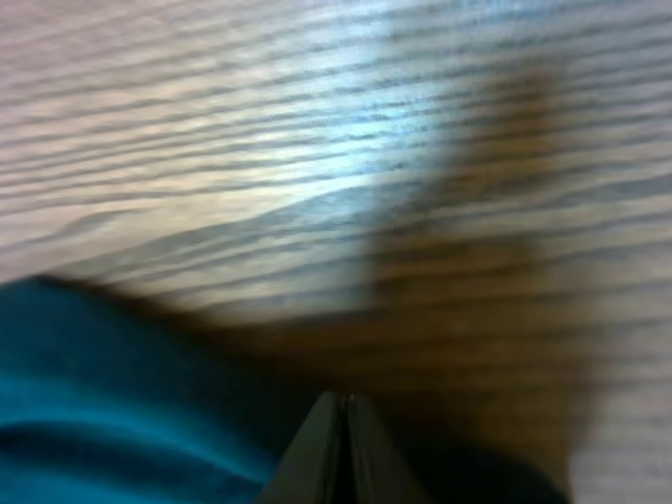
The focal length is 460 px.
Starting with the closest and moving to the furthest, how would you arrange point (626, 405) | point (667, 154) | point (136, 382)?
point (667, 154), point (626, 405), point (136, 382)

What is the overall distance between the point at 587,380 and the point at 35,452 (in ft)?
0.652

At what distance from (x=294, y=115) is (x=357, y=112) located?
1.7 centimetres

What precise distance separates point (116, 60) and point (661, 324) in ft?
0.540

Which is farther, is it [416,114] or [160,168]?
[160,168]

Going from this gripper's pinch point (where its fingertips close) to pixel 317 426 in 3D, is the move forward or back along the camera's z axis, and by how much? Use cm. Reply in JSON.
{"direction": "back", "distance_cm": 2.0}

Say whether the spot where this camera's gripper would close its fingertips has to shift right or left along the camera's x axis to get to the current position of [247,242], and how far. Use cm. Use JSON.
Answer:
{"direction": "left", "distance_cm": 2.8}

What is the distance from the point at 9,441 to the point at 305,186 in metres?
0.160

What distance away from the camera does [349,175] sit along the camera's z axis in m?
0.124

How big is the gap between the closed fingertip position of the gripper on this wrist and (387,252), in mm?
49

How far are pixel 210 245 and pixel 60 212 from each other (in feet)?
0.181

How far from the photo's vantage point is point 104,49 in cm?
12.9

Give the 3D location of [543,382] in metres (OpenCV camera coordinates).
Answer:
(0.060, 0.038, 0.130)

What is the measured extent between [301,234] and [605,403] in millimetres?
100

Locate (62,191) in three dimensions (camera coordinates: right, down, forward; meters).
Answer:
(-0.089, -0.020, 0.149)

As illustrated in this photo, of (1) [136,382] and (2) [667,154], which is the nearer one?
(2) [667,154]

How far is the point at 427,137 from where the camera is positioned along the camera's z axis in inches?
4.53

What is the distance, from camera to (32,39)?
133 millimetres

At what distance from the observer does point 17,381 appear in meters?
0.159

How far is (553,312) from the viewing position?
0.122m

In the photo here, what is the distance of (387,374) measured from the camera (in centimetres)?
14.2

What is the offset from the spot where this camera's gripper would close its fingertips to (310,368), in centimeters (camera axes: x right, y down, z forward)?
(-1.0, 0.4, 5.4)

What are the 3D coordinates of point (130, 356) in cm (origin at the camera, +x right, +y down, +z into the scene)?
(-6.9, 3.5, 15.4)

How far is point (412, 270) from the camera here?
128 mm

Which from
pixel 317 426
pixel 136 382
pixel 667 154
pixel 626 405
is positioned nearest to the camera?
pixel 317 426

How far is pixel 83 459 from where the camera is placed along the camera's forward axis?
0.569ft

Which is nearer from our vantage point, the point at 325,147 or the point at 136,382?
the point at 325,147
